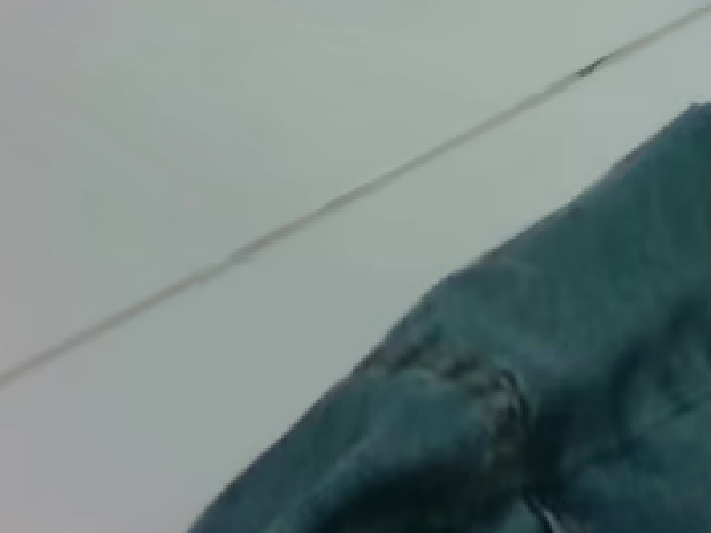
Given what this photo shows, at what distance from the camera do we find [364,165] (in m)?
0.47

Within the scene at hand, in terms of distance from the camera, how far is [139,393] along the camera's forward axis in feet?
1.25

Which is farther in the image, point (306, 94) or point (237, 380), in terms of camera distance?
point (306, 94)

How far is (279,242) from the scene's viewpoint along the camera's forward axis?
43.6cm

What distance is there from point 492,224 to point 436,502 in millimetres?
154

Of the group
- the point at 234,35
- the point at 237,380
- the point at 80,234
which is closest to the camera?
the point at 237,380

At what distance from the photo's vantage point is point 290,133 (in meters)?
0.50

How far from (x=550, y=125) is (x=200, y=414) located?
16.5cm

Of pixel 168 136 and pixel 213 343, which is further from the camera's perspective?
pixel 168 136

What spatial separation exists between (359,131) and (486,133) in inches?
1.57

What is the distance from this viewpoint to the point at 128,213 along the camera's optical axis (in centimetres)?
46.3

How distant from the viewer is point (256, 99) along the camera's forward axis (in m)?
0.52

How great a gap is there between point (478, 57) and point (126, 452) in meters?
0.23

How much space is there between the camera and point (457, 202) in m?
0.44

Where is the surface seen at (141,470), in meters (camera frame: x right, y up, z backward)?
(-0.046, -0.044, -0.352)

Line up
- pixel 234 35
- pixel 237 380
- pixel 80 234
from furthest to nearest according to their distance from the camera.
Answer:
pixel 234 35 > pixel 80 234 > pixel 237 380

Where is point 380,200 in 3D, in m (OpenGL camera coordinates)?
(0.007, 0.019, -0.451)

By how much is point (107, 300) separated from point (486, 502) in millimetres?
157

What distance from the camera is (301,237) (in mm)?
438

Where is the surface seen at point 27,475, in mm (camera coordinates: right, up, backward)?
(-72, -46, -355)

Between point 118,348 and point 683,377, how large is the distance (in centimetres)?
14.4

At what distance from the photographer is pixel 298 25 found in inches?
22.85

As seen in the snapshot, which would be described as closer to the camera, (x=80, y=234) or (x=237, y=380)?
(x=237, y=380)
